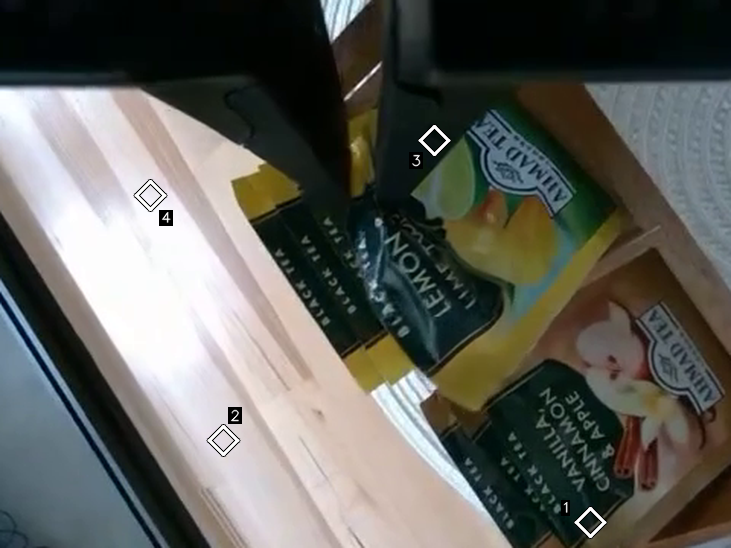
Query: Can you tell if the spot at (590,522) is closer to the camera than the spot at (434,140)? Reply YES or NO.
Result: NO.
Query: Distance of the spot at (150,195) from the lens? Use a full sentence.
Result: The distance between the lens and the spot at (150,195) is 25.1cm.
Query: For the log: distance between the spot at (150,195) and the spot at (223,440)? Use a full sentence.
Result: distance from the spot at (150,195) to the spot at (223,440) is roughly 13.6cm
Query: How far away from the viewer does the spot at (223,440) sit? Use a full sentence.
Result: The spot at (223,440) sits 27.7cm from the camera.
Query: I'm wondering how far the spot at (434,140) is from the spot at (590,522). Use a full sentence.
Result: The Euclidean distance from the spot at (590,522) to the spot at (434,140) measures 11.4cm.
